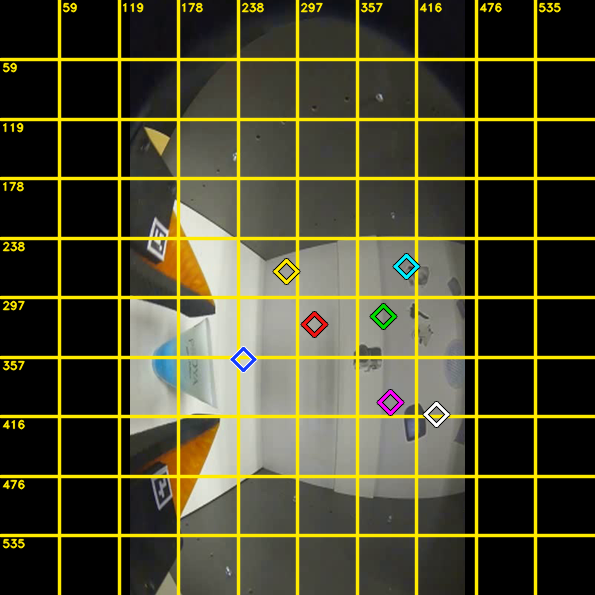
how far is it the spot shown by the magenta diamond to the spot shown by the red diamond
My estimate is 168mm.
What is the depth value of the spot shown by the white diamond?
The camera is 245mm from the spot shown by the white diamond.
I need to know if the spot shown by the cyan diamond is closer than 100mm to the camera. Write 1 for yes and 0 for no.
0
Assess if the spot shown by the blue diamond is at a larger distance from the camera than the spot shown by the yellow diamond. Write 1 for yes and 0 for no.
0
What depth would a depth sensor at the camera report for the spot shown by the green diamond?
Approximately 315mm.
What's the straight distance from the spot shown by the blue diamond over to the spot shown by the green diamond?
Estimated: 240mm.
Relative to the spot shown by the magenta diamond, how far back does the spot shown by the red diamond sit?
Looks like 79mm.
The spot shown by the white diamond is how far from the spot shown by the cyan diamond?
That's roughly 209mm.
